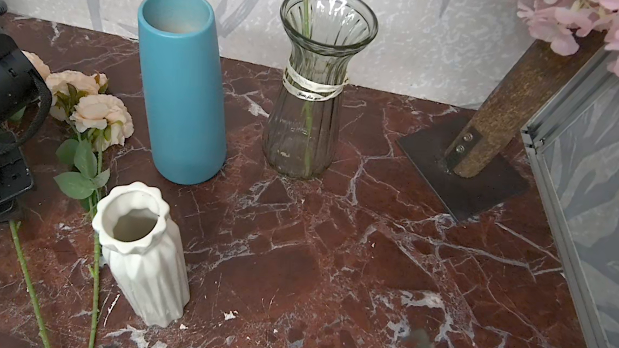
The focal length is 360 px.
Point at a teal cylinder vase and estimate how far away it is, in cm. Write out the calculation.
Location: (181, 68)
Endpoints: (143, 90), (221, 83)
Size in pixels = sqrt((221 - 143)**2 + (90 - 83)**2) = 78 px
Real size ~ 8.2 cm
Depth = focal length * real size / size in pixels = 360 * 8.2 / 78 = 37.8 cm
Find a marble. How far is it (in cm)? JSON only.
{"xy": [336, 262], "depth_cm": 44.9}
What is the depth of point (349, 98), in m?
0.617
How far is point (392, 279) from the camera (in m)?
0.443
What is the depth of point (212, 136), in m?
0.435
